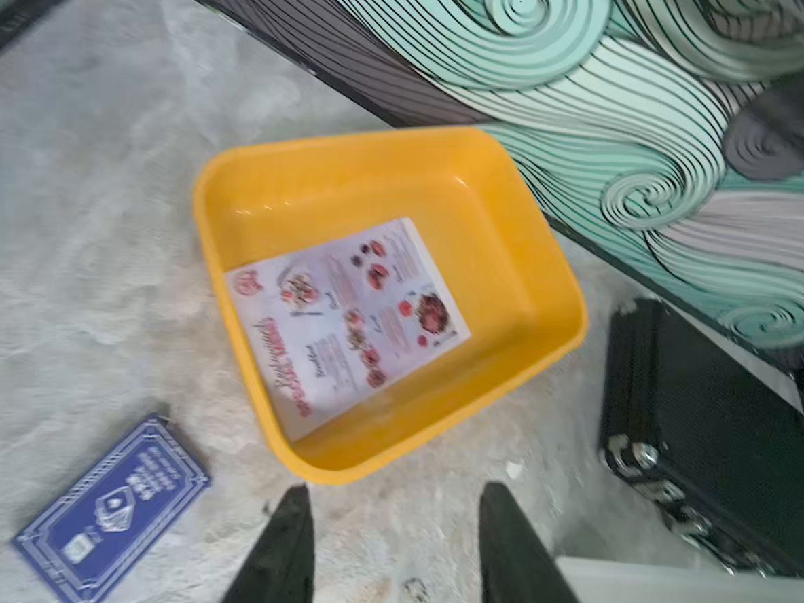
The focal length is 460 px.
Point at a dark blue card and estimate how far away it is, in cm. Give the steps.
Location: (94, 532)
Edge pixels: (82, 476), (148, 548)
Apparent size = sqrt((148 - 82)^2 + (548 - 476)^2) = 98 px
Physical size ≈ 5.8 cm
Distance from the camera = focal length * physical size / apparent size = 460 * 5.8 / 98 = 27.2 cm
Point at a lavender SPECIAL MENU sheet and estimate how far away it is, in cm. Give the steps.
Location: (347, 312)
Edge pixels: (321, 244), (380, 390)
Apparent size = sqrt((380 - 321)^2 + (390 - 244)^2) = 157 px
Physical size ≈ 13.8 cm
Distance from the camera = focal length * physical size / apparent size = 460 * 13.8 / 157 = 40.4 cm
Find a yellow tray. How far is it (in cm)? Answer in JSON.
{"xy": [288, 195], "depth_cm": 44.1}
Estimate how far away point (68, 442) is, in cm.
29.6
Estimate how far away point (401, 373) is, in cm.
42.7
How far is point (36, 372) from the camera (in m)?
0.303
